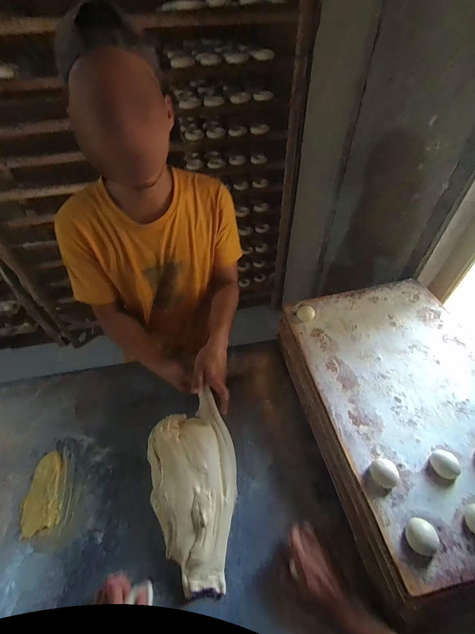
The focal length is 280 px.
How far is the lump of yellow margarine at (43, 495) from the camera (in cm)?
60.5
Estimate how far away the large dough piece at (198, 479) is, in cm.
57.9
